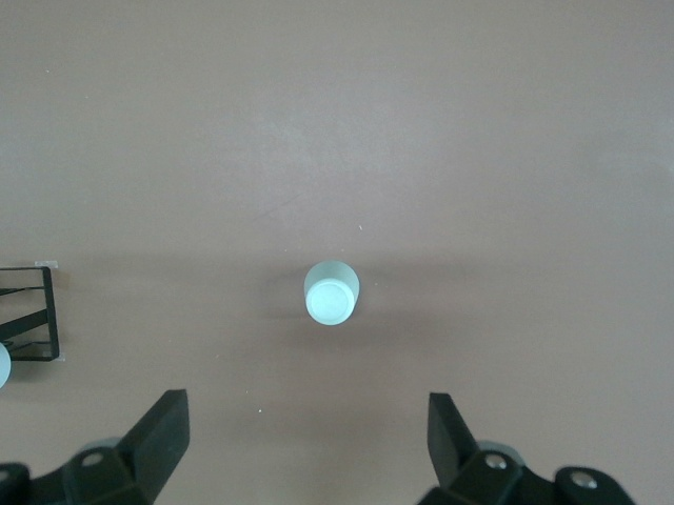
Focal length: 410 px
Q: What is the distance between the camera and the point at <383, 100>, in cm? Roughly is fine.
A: 52 centimeters
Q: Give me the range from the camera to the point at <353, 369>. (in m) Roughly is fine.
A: 0.57 meters
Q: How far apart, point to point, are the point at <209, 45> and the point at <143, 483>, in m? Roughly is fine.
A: 0.53 meters
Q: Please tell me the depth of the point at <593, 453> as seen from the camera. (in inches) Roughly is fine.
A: 23 inches
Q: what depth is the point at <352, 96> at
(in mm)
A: 523 millimeters
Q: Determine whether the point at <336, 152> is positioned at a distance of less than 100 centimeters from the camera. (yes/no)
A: Yes
